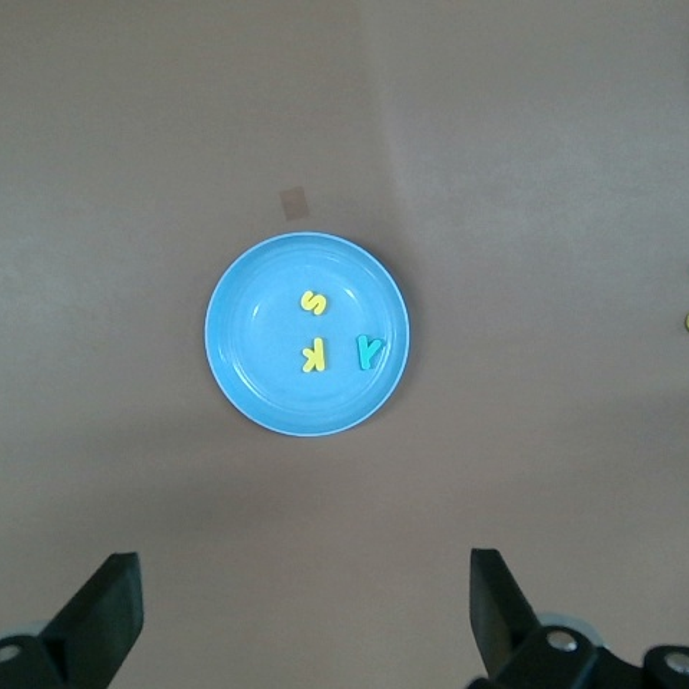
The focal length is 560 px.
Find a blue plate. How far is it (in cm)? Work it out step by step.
Position in the image: (305, 294)
Edge pixels: (205, 334), (408, 334)
Size in the image = 408 − 205 = 203 px
Physical size ≈ 19.7 cm
Distance = focal length × physical size ÷ size in the image = 560 × 19.7 ÷ 203 = 54.3 cm
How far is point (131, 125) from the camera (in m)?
0.55
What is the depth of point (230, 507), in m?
0.58
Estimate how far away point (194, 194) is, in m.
0.55
